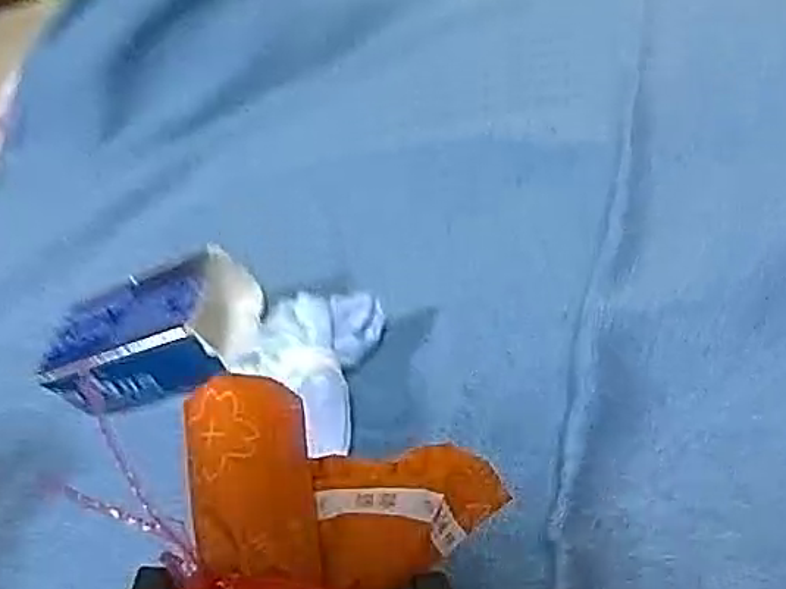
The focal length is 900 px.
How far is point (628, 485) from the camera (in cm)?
25.4
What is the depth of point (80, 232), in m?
0.543
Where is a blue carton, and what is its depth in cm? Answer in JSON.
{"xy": [156, 335], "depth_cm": 35.8}
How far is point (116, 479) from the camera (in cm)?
35.8
